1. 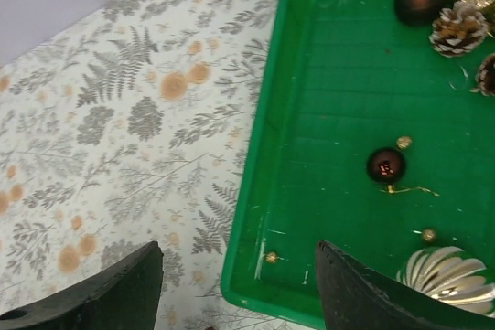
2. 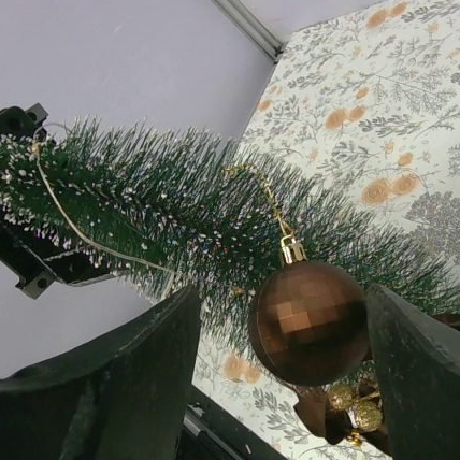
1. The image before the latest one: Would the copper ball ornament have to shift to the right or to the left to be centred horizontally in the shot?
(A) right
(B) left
B
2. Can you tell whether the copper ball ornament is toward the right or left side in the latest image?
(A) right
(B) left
A
